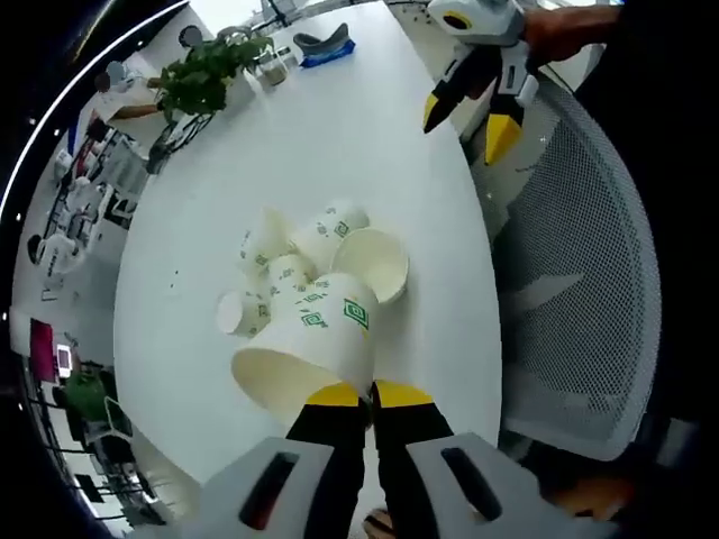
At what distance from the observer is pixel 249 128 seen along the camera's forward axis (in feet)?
1.60

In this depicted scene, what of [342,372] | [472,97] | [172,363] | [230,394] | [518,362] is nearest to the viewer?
[342,372]

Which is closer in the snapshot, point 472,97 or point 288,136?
point 472,97

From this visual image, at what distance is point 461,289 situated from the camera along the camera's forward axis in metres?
0.26

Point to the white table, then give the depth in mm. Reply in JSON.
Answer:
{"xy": [337, 124], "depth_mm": 395}

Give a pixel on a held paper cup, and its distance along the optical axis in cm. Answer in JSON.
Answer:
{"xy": [306, 343], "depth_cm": 8.5}

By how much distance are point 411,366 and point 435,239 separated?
0.16 meters

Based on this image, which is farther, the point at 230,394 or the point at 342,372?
the point at 230,394

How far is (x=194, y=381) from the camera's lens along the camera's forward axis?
0.33 metres

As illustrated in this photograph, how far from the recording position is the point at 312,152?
0.39 meters

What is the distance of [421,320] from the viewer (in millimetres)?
267

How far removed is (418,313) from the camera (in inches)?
10.64

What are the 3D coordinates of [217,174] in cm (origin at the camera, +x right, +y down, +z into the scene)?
(-35.9, -23.2, 46.5)

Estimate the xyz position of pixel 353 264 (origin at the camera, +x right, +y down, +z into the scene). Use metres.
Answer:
(-0.011, -0.005, 0.225)

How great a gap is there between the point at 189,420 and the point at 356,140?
64.3 cm

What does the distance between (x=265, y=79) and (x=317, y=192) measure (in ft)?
1.87

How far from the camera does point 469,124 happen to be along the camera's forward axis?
11.71 inches

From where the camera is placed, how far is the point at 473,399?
226 millimetres

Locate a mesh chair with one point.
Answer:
(573, 281)

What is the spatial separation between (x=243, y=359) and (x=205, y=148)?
0.76 m
